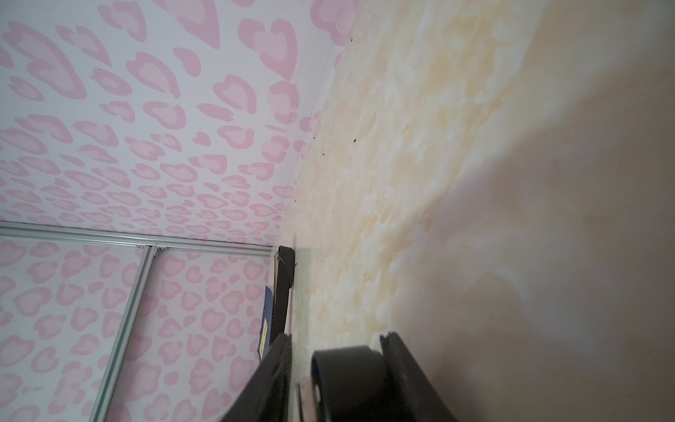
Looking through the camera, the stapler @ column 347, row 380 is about 3 inches away.
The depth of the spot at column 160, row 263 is 32 inches.
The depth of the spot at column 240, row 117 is 16 inches.
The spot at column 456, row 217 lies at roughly 4 inches from the camera.
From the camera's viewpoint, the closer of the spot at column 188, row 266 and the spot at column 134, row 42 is the spot at column 134, row 42.
